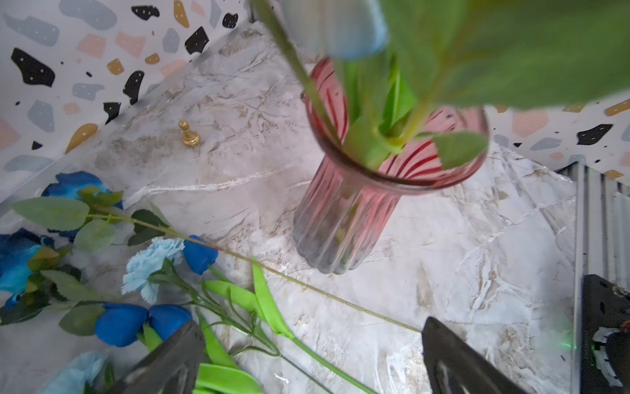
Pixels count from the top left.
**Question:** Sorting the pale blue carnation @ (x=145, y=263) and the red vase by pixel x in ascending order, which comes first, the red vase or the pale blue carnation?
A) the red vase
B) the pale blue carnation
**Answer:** B)

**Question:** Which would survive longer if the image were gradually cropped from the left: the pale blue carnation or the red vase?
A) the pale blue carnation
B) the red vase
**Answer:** B)

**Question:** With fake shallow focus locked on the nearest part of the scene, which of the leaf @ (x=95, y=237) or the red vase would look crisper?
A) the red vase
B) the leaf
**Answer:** A)

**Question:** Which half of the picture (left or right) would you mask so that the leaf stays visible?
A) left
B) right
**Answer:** B)

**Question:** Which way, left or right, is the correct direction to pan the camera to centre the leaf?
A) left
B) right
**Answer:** A)

